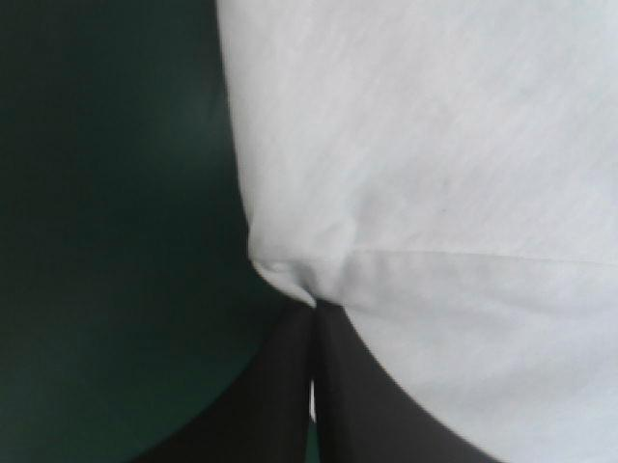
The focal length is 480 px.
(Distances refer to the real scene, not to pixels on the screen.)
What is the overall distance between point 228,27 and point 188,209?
3.9 cm

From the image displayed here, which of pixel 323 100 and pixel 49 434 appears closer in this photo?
pixel 323 100

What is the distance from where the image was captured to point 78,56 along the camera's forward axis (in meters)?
0.09

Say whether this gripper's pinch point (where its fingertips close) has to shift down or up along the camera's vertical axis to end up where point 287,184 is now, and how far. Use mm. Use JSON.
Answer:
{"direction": "up", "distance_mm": 37}

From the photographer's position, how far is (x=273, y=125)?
0.322ft

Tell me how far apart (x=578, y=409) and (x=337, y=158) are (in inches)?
3.71

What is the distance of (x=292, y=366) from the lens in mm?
87

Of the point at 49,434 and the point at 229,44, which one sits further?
the point at 49,434

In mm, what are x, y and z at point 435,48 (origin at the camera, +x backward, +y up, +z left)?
(-94, 32, -25)

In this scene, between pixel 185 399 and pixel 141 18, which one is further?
pixel 185 399

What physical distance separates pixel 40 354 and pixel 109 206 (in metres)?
0.05

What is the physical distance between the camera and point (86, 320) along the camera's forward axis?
11.5 cm

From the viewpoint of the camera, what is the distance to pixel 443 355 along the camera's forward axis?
122mm

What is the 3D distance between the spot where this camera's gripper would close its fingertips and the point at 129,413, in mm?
53

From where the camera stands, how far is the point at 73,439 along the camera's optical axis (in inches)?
5.10

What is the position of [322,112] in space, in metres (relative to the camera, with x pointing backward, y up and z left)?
(-0.098, 0.020, -0.003)

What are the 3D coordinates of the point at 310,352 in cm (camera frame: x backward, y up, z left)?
(-10.0, -3.0, -0.1)

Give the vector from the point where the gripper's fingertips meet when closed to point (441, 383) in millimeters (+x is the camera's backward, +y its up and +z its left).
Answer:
(-2, -13, -33)

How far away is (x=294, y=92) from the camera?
0.315 feet

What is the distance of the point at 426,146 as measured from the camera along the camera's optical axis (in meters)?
0.10

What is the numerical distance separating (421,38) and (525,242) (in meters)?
0.05

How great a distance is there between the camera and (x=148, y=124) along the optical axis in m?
0.10

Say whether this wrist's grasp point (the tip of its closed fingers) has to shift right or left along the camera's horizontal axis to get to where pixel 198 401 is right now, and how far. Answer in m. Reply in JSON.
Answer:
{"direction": "left", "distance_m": 0.030}

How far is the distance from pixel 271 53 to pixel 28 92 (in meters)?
0.05

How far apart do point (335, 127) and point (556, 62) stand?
0.04m
